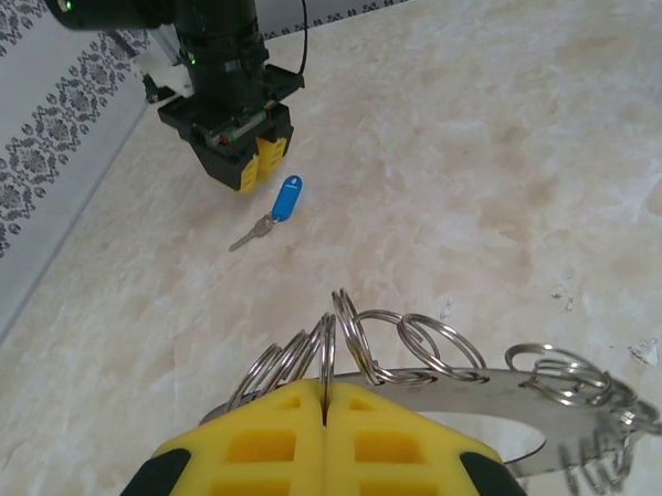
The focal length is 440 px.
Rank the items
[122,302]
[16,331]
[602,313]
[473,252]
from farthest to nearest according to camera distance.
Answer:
[16,331], [122,302], [473,252], [602,313]

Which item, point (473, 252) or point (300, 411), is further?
point (473, 252)

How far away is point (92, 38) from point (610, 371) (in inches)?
29.84

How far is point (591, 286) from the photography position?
0.279 m

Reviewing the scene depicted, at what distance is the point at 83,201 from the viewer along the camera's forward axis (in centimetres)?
60.0

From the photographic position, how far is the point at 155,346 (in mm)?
392

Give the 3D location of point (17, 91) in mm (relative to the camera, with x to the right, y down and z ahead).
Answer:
(-404, -202, 544)

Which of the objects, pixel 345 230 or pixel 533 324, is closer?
pixel 533 324

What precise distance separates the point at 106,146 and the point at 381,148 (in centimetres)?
45.8

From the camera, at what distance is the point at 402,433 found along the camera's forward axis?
0.236 feet

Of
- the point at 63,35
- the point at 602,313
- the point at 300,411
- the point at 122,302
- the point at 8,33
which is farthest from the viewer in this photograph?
the point at 63,35

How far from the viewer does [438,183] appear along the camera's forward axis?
0.373 m

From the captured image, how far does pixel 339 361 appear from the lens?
31.1 cm

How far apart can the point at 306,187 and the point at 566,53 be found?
0.891 ft

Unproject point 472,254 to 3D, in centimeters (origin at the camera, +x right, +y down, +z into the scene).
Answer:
(10.4, 0.5, 32.3)

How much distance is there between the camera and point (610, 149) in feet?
1.076

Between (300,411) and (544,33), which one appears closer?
(300,411)

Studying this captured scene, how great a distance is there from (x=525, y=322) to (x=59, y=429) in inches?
15.69

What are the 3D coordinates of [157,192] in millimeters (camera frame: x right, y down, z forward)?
(-214, -68, 531)

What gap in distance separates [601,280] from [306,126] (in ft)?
1.088

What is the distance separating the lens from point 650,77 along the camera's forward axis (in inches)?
13.82

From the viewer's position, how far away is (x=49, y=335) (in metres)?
0.458

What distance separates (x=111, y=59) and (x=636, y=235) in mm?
726
